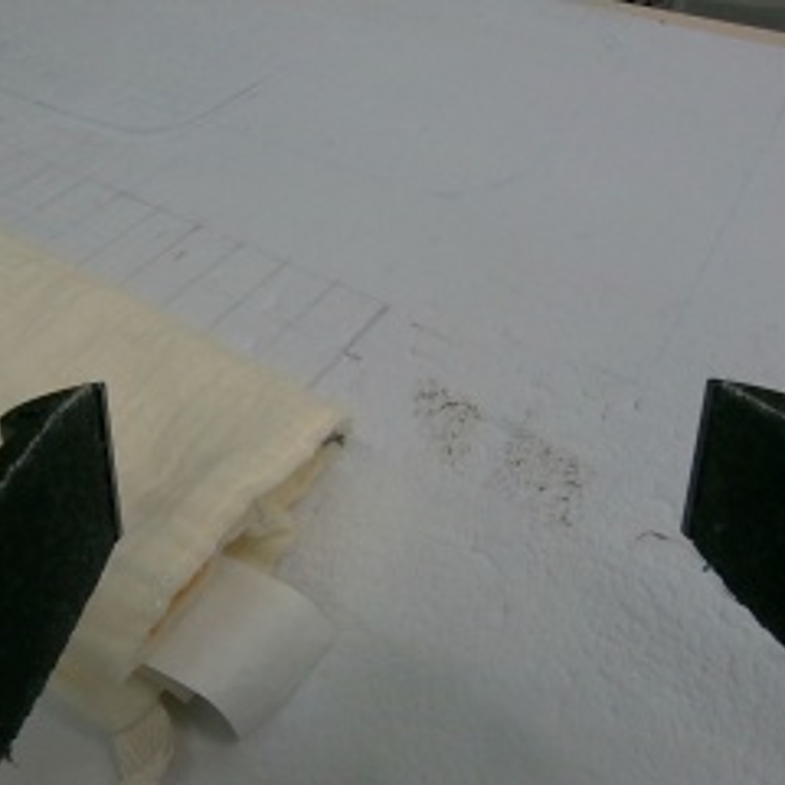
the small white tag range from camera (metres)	0.146
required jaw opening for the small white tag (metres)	0.030
